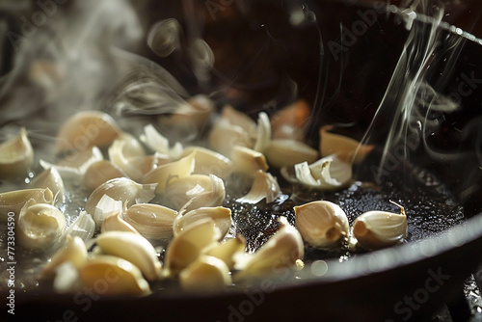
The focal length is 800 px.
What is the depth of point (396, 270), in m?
0.289
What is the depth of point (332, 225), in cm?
36.6
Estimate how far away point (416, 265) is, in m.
0.291
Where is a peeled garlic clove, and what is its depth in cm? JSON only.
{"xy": [114, 276], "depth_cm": 32.1}
